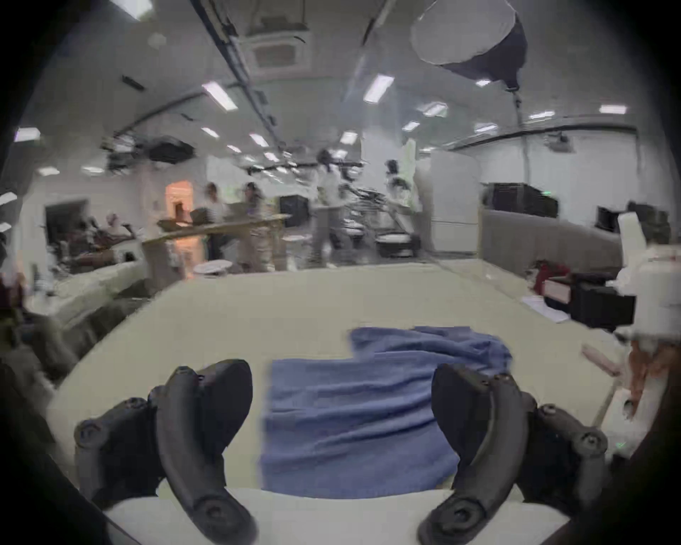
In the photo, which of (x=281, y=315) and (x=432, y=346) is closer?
(x=432, y=346)

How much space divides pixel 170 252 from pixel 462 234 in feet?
14.812

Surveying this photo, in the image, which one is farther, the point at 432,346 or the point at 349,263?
the point at 349,263

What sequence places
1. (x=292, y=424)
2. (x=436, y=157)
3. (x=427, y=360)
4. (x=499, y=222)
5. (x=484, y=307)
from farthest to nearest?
1. (x=436, y=157)
2. (x=499, y=222)
3. (x=484, y=307)
4. (x=427, y=360)
5. (x=292, y=424)

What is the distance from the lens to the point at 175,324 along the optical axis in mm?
556

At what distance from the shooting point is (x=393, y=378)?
14.33 inches

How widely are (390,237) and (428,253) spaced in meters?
0.766

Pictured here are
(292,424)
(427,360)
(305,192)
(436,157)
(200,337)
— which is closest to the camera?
(292,424)

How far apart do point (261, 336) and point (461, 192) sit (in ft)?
11.645

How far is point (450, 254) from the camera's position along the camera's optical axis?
309.8 centimetres

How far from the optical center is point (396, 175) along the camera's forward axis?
2.785 meters

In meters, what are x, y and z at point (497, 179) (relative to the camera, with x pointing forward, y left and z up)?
(5.249, -5.552, 3.315)

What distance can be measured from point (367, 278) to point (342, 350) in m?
0.515

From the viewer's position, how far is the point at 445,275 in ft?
3.102

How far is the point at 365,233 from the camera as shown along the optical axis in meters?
4.215

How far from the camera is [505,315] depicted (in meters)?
0.539

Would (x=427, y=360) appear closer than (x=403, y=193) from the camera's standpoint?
Yes

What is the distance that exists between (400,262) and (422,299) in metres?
2.264

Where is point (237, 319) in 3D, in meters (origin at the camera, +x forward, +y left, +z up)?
(0.614, 0.350, -0.155)

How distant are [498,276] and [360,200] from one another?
3.011m

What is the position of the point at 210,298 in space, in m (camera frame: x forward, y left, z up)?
(0.766, 0.572, -0.113)

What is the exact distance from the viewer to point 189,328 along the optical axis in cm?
54.0

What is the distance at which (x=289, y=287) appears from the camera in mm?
868
